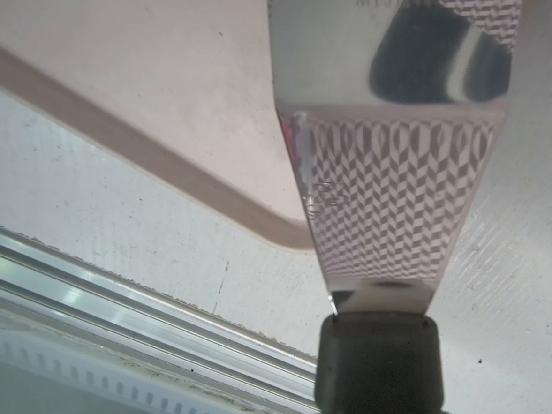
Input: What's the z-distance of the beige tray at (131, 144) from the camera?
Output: Around 0.156 m.
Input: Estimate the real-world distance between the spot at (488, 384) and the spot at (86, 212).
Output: It comes to 0.251 m.
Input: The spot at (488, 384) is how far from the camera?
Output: Its depth is about 0.168 m.
